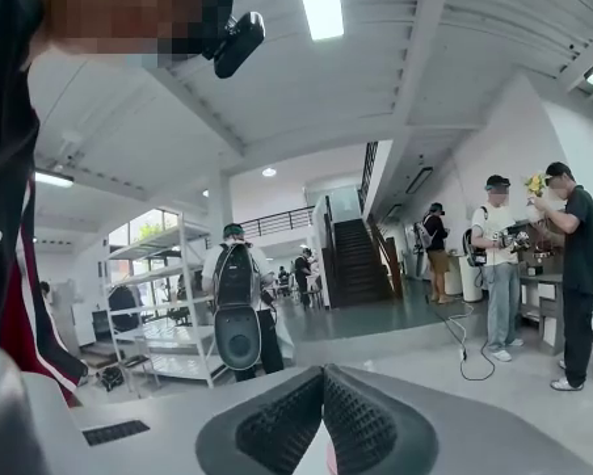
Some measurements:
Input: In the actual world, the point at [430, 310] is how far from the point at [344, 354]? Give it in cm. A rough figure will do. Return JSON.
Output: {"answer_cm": 148}
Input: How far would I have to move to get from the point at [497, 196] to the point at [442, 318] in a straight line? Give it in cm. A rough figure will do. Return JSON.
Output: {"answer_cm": 156}
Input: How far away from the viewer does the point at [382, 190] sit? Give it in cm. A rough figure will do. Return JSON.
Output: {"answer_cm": 437}
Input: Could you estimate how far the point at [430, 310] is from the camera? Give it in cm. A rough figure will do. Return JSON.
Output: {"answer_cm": 234}
